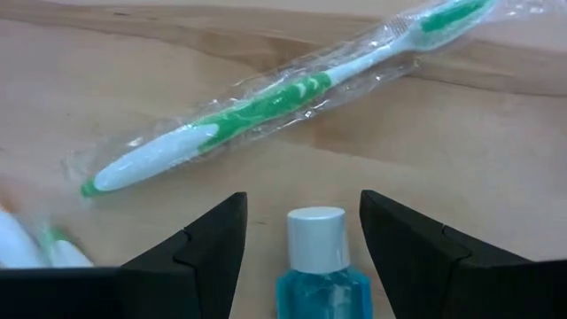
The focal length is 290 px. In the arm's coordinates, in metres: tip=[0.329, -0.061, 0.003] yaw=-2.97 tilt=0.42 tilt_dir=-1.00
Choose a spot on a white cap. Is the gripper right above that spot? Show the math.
White cap: pixel (320, 256)
Going straight down, the gripper lands at: (309, 206)
Gap right in the image ~ 0.004 m
Gap up in the image ~ -0.017 m
Image right, in the arm's axes = (cos(yaw), sin(yaw)) = (cos(-2.97), sin(-2.97)) = (-0.985, -0.171)
Image up, in the arm's axes = (-sin(yaw), cos(yaw)) = (0.171, -0.985)
Move = gap right * image right + gap up * image up = 0.004 * (-0.985, -0.171) + (-0.017) * (0.171, -0.985) = (-0.007, 0.016) m
Target = tip + move = (0.329, -0.061) + (-0.007, 0.016) = (0.322, -0.045) m
Distance to move = sqrt((-0.007)**2 + 0.016**2) = 0.017 m
Lined up (within 0.02 m)? 0.017 < 0.02, so yes
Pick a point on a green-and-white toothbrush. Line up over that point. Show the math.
Green-and-white toothbrush: pixel (441, 25)
Going straight down, the gripper lands at: (309, 206)
Gap right in the image ~ 0.048 m
Gap up in the image ~ 0.066 m
Image right, in the arm's axes = (cos(yaw), sin(yaw)) = (cos(-2.97), sin(-2.97)) = (-0.985, -0.171)
Image up, in the arm's axes = (-sin(yaw), cos(yaw)) = (0.171, -0.985)
Move = gap right * image right + gap up * image up = 0.048 * (-0.985, -0.171) + 0.066 * (0.171, -0.985) = (-0.036, -0.073) m
Target = tip + move = (0.329, -0.061) + (-0.036, -0.073) = (0.293, -0.134) m
Distance to move = sqrt((-0.036)**2 + (-0.073)**2) = 0.081 m
Lined up before the move (within 0.02 m)? 0.081 >= 0.02, so no
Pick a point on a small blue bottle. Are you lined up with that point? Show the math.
Small blue bottle: pixel (323, 288)
Going straight down, the gripper lands at: (309, 206)
Gap right in the image ~ 0.006 m
Gap up in the image ~ -0.028 m
Image right, in the arm's axes = (cos(yaw), sin(yaw)) = (cos(-2.97), sin(-2.97)) = (-0.985, -0.171)
Image up, in the arm's axes = (-sin(yaw), cos(yaw)) = (0.171, -0.985)
Move = gap right * image right + gap up * image up = 0.006 * (-0.985, -0.171) + (-0.028) * (0.171, -0.985) = (-0.011, 0.027) m
Target = tip + move = (0.329, -0.061) + (-0.011, 0.027) = (0.318, -0.034) m
Distance to move = sqrt((-0.011)**2 + 0.027**2) = 0.029 m
Lined up (within 0.02 m)? 0.029 >= 0.02, so no
